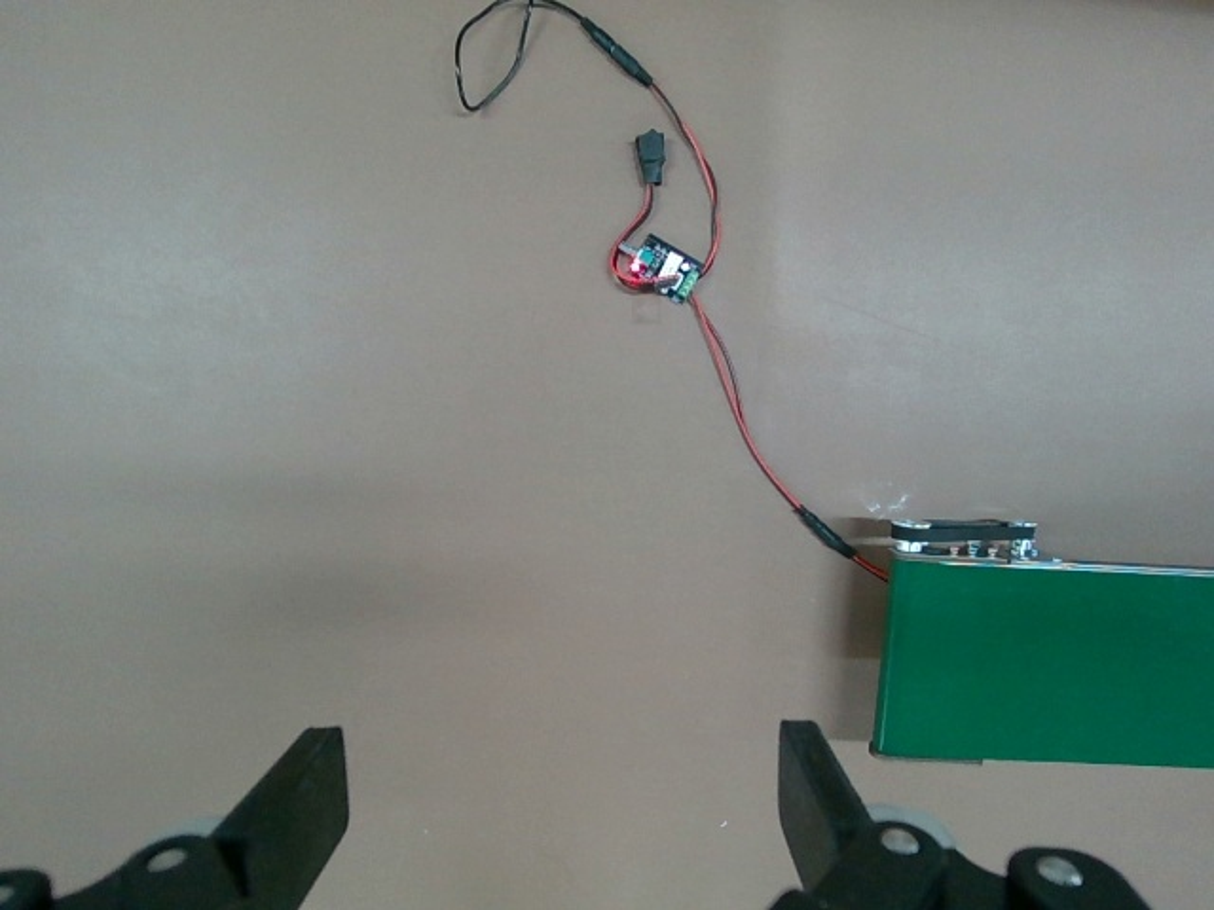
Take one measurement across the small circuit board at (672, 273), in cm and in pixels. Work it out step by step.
Physical size ~ 5.2 cm
Endpoints: (635, 252), (694, 286)
Size in the image = sqrt((694 - 635)**2 + (286 - 252)**2) = 68 px
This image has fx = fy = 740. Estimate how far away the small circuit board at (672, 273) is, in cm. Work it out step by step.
Depth = focal length * physical size / size in the image = 740 * 5.2 / 68 = 56.6 cm
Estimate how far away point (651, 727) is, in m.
0.612
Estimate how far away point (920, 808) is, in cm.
62.6
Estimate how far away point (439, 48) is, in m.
0.549
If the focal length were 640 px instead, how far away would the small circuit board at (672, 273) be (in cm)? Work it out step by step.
Depth = focal length * physical size / size in the image = 640 * 5.2 / 68 = 48.9 cm
